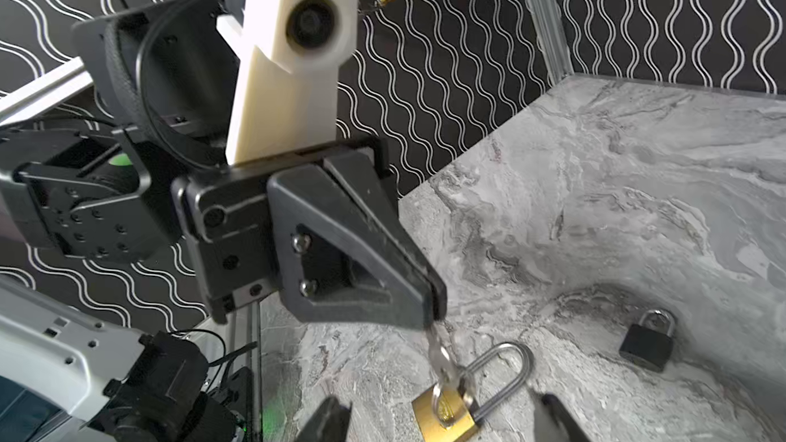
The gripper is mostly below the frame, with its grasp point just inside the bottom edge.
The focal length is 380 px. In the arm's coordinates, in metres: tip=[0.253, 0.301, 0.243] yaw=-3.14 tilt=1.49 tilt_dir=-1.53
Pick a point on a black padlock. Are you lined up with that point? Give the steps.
Black padlock: at (648, 341)
Going straight down, the gripper lands: below the picture
Offset right in the picture ≈ 0.094 m
Offset up in the picture ≈ 0.149 m
Picture right, in the arm's axes = (cos(yaw), sin(yaw)) = (cos(-3.14), sin(-3.14)) = (-1.000, -0.002)
Picture up, in the arm's axes = (-sin(yaw), cos(yaw)) = (0.002, -1.000)
Move = offset right × picture right + offset up × picture up = 0.094 × (-1.000, -0.002) + 0.149 × (0.002, -1.000) = (-0.094, -0.149) m
Goal = tip + move = (0.253, 0.301) + (-0.094, -0.149) = (0.159, 0.152) m
Distance to move = √((-0.094)² + (-0.149)²) = 0.176 m
Lined up (within 0.02 m)? 0.176 ≥ 0.02, so no
